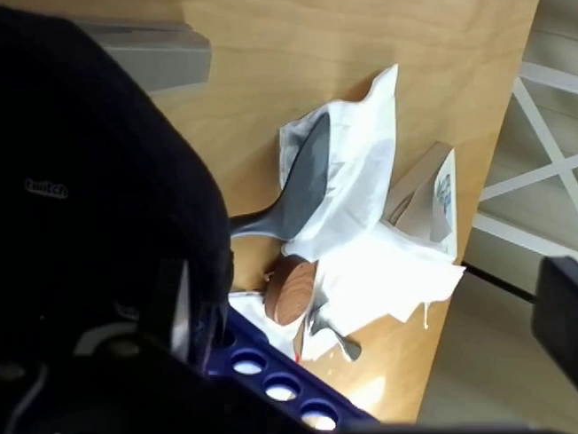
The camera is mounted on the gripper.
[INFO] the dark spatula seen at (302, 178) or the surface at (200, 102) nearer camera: the surface at (200, 102)
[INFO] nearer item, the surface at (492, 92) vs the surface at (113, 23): the surface at (113, 23)
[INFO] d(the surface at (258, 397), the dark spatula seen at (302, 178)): 46 centimeters
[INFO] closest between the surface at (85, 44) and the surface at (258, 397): the surface at (258, 397)
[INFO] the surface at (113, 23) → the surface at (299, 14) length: 17 centimeters
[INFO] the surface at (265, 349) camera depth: 45 centimeters
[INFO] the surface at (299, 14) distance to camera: 48 centimeters
